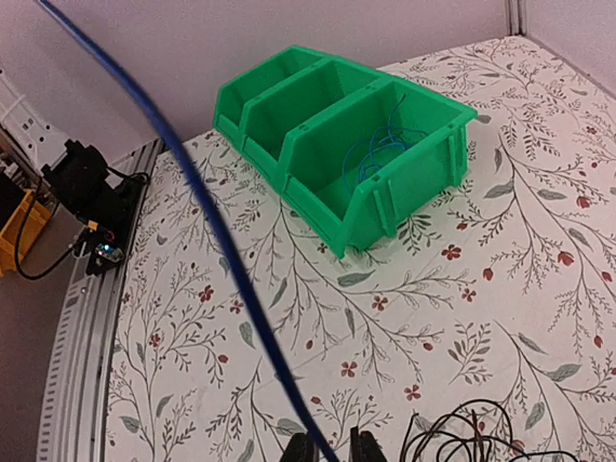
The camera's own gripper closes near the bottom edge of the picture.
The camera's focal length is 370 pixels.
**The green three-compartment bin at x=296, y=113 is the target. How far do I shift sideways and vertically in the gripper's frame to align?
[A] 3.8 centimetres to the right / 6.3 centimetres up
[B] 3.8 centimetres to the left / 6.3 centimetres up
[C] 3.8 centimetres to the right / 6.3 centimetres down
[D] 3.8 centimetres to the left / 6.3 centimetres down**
[B]

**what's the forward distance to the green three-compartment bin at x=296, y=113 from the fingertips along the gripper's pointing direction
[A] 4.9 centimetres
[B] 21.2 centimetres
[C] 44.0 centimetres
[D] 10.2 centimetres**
[C]

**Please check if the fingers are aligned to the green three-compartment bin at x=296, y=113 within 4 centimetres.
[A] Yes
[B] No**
[B]

